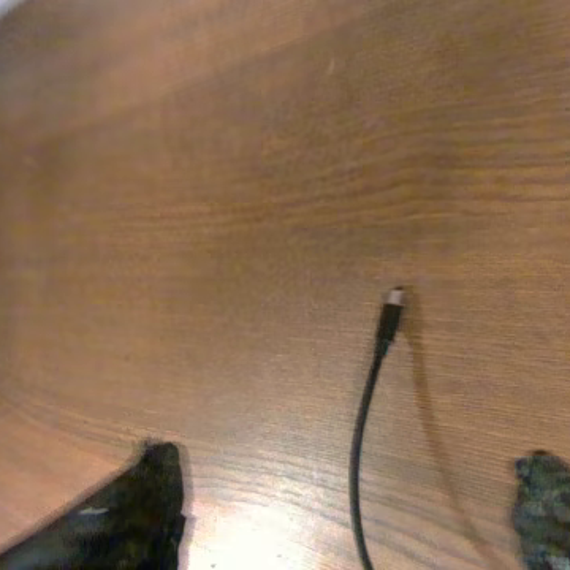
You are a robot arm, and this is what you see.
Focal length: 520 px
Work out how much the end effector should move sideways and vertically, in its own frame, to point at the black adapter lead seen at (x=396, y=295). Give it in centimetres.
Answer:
In the gripper's own frame, pointing the fingers straight at the black adapter lead seen at (x=396, y=295) calls for a shift of 1.8 centimetres to the right and 3.8 centimetres down.
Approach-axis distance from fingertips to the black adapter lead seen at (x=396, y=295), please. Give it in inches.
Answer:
Looks like 6.0 inches.
